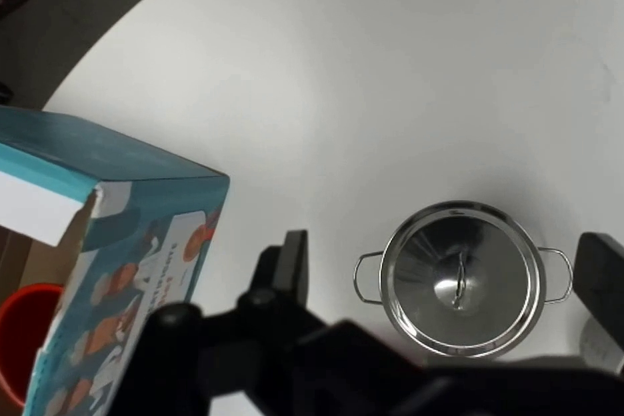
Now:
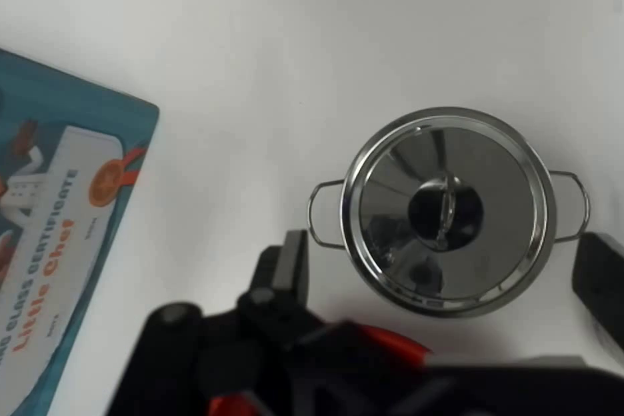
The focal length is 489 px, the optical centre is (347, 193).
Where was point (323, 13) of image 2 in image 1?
[360, 100]
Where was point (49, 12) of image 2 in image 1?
[138, 98]
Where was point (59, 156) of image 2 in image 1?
[168, 237]
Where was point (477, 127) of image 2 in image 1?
[484, 217]
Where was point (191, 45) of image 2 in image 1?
[254, 126]
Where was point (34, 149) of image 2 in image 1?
[154, 238]
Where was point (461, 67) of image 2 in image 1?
[474, 146]
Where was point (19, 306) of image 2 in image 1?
hidden
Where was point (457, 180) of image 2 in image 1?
[469, 256]
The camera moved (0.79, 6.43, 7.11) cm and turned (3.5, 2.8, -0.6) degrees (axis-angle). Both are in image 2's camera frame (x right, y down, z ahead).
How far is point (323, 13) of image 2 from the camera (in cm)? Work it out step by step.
Same point in image 1: (360, 100)
Lens distortion: small
Corrected for the turn = (360, 100) rotated by (-3.5, -2.8, 0.6) degrees = (337, 131)
Shift in y = 131 - 13 = 118 px
Pixels from centre = 131 - 193 = -62 px
Depth = (focal length * move down - pixels from centre * move ahead) / shift = (489 * 6.43 - (-62) * 7.11) / 118 = (3144.27 - (-440.82)) / 118 = 3585.09 / 118 = 30.4 cm
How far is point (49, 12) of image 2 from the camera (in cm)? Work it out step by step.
Same point in image 1: (138, 98)
Lens distortion: small
Corrected for the turn = (138, 98) rotated by (-3.5, -2.8, 0.6) degrees = (112, 125)
Shift in y = 125 - 12 = 113 px
Pixels from centre = 125 - 193 = -68 px
Depth = (focal length * move down - pixels from centre * move ahead) / shift = (489 * 6.43 - (-68) * 7.11) / 113 = (3144.27 - (-483.48)) / 113 = 3627.75 / 113 = 32.1 cm
